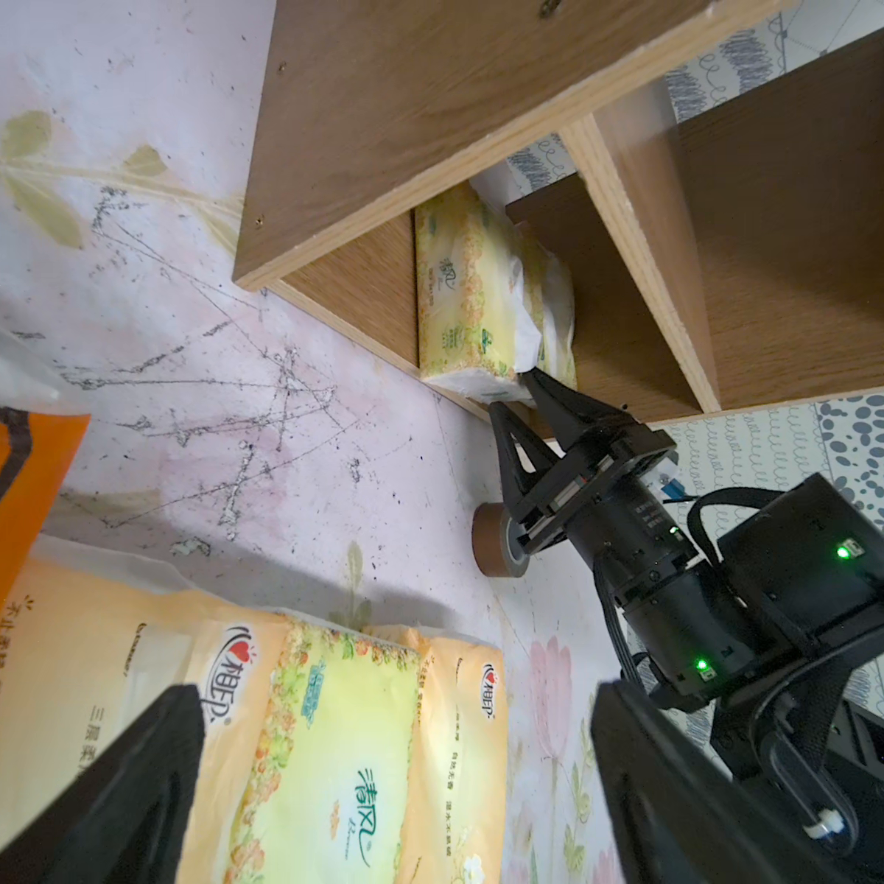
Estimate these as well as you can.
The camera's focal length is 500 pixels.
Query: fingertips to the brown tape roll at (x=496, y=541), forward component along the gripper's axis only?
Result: 9.6 in
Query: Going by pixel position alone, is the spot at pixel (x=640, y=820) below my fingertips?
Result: Yes
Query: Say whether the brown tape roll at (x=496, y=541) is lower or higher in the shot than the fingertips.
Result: Higher
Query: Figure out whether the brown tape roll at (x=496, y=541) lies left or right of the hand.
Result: Right
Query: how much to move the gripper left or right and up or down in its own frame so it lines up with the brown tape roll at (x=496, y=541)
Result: Right 3.0 in; down 6.2 in
